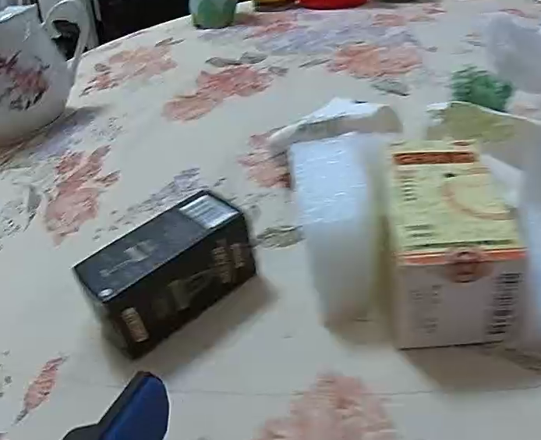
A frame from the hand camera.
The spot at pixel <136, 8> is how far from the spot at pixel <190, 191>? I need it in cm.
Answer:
approx 207.7cm
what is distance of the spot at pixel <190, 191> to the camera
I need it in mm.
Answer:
The depth is 339mm.
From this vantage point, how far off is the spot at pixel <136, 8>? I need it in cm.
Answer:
207.2cm.
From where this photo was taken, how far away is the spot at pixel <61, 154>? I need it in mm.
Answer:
Estimated at 438mm.
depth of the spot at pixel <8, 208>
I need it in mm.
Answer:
Around 368mm.
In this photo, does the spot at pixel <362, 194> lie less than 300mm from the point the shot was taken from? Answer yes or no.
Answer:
yes
